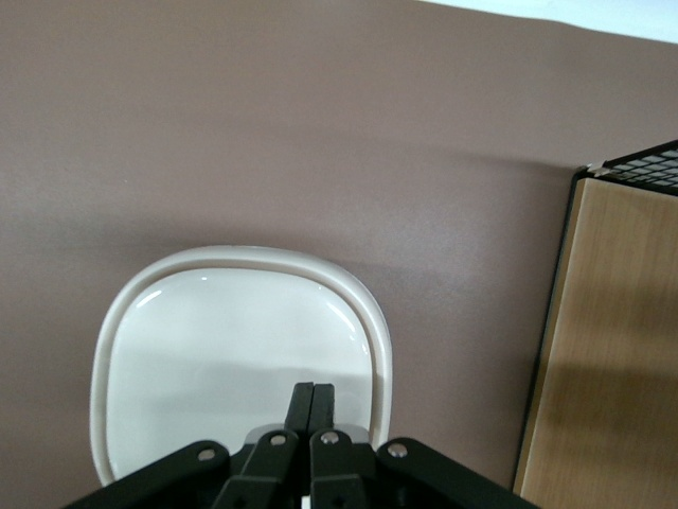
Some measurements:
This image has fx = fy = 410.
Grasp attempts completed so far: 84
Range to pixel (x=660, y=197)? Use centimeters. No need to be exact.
30 cm

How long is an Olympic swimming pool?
An Olympic swimming pool is 50 metres long.

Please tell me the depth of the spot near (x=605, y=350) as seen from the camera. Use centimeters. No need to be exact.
30 cm

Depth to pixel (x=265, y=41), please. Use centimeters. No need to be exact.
31 cm

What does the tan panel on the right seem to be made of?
It seems to be made of wood or a wood-look material.

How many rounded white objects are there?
Just one.

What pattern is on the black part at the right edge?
It has a grid-like mesh pattern.

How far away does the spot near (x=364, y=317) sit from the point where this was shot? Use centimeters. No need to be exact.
17 cm

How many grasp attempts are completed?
84 grasp attempts have been completed.

